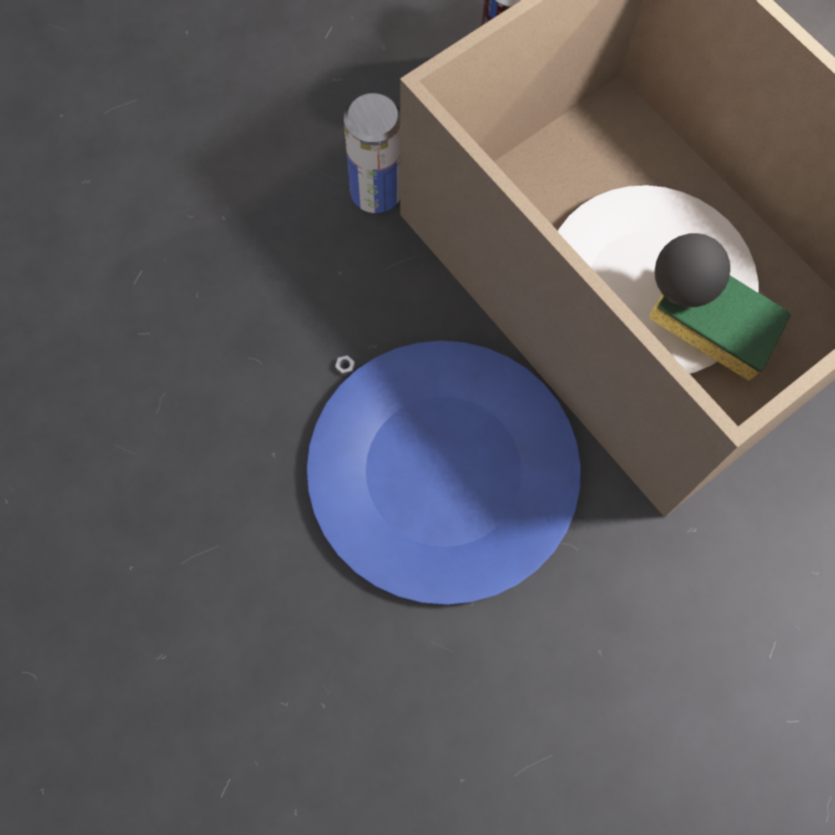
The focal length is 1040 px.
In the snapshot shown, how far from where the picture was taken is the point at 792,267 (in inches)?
41.11

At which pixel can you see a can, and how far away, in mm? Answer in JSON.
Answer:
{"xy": [373, 151], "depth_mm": 951}

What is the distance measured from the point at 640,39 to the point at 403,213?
0.30 metres

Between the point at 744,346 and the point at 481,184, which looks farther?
the point at 744,346

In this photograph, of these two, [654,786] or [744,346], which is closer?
[654,786]

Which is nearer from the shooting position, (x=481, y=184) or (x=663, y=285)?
(x=481, y=184)

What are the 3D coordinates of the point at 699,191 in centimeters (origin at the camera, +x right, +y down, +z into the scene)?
(29.0, -23.3, 107.1)

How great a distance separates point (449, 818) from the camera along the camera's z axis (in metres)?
0.88

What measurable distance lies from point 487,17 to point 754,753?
72.9 cm

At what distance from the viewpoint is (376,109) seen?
943 millimetres

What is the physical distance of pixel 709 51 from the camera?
3.191ft

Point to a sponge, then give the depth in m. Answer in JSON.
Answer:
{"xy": [728, 326], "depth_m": 0.964}

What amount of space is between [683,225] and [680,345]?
0.428ft

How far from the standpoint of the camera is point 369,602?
933 millimetres

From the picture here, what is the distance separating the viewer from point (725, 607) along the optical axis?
36.85 inches

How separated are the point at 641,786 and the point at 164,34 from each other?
899 millimetres

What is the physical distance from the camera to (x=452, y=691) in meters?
0.91

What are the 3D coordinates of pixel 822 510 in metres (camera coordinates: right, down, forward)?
(0.376, 0.087, 0.966)

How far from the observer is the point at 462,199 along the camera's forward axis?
2.955 feet
